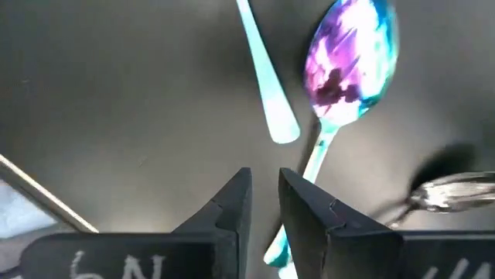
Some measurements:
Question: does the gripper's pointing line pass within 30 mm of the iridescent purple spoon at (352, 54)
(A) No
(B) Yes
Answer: A

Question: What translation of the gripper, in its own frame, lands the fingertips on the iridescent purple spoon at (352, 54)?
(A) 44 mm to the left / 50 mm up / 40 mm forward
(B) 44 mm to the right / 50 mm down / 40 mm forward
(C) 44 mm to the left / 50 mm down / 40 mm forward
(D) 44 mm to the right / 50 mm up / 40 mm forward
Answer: D

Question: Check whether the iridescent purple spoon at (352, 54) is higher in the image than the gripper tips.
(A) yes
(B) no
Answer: A

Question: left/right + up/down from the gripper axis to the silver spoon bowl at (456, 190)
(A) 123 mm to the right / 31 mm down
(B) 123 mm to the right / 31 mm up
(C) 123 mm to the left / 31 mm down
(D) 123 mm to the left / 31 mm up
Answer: A

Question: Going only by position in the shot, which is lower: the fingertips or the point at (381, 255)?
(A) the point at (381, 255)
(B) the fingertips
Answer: A

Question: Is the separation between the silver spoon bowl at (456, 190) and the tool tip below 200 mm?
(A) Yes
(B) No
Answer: A

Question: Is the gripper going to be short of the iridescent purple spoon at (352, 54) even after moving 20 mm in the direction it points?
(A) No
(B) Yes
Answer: B

